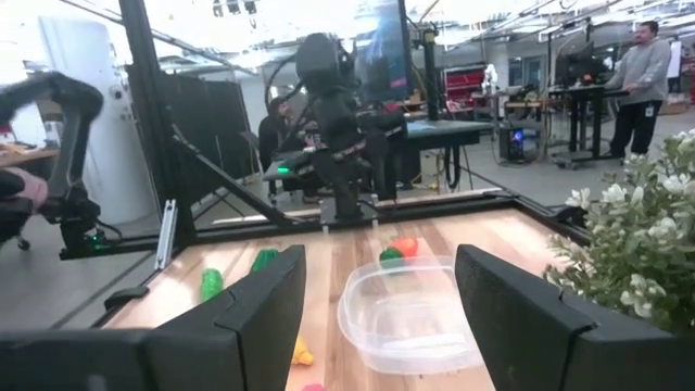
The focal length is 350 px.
Depth reading at the spot at 529,35?
=> approx. 4.546 m
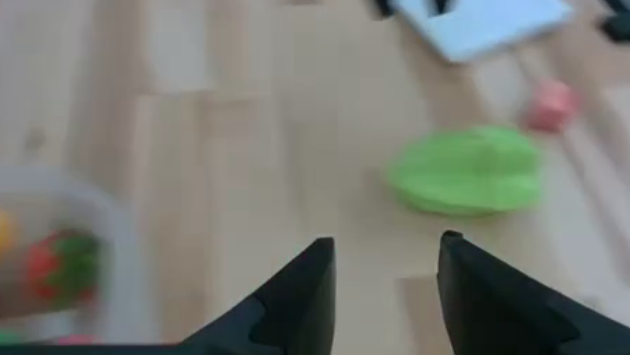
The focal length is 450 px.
Depth reading at the spot at 626,113?
=> approx. 0.289 m
